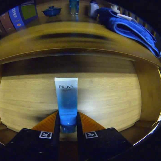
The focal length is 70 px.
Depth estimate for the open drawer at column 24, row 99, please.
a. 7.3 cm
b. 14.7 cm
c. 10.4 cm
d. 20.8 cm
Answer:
b. 14.7 cm
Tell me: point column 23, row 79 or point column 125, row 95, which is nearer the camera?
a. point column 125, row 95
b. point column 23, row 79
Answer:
b. point column 23, row 79
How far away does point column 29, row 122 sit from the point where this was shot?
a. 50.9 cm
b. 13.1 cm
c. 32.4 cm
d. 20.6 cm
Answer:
b. 13.1 cm
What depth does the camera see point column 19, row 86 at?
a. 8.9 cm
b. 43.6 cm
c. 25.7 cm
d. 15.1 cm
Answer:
d. 15.1 cm
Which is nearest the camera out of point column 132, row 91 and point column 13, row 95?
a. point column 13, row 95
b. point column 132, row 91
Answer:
a. point column 13, row 95
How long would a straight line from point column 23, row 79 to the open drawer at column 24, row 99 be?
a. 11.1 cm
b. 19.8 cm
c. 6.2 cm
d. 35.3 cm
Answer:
c. 6.2 cm
